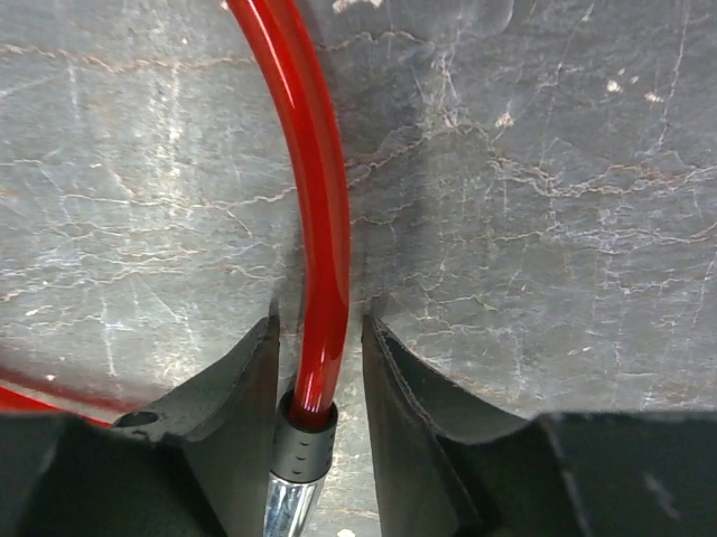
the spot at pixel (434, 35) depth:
4.4 inches
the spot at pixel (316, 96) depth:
4.4 inches
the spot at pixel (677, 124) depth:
5.0 inches
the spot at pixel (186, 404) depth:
3.1 inches
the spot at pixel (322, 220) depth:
4.9 inches
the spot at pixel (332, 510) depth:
7.8 inches
